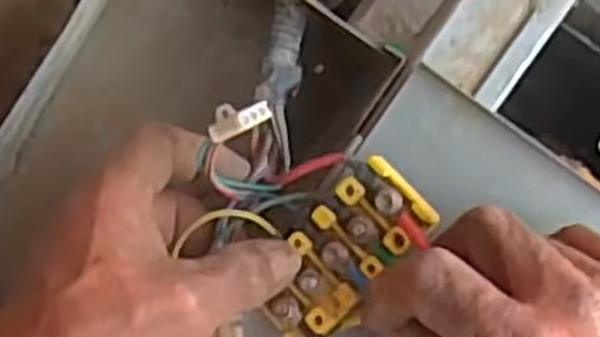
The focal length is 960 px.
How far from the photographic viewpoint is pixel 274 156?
411mm

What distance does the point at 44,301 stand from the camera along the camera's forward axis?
1.063ft

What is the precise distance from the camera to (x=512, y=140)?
397 millimetres

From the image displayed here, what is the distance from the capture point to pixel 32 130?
482 millimetres

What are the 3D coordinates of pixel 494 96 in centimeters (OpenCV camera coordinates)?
(8.1, -3.0, 39.8)

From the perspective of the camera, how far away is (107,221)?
345mm

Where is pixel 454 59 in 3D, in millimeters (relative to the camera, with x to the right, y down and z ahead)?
(64, -45, 399)

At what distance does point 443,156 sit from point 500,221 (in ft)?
0.210

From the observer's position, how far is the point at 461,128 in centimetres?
39.7

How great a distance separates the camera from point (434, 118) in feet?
1.302

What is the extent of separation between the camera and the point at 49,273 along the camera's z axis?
330 mm

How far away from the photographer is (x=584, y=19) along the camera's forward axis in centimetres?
54.7

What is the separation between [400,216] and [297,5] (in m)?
0.109

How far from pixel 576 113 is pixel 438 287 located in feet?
0.990

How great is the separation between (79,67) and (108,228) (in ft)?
0.518

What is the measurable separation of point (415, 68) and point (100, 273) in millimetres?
153

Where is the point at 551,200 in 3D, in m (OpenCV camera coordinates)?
(0.105, 0.013, 0.395)
